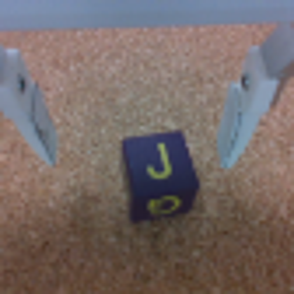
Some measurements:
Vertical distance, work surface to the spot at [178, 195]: 2.7 centimeters.
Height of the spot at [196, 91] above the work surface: 0.0 centimeters.
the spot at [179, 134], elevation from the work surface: 3.5 centimeters.
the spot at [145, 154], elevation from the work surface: 3.5 centimeters.
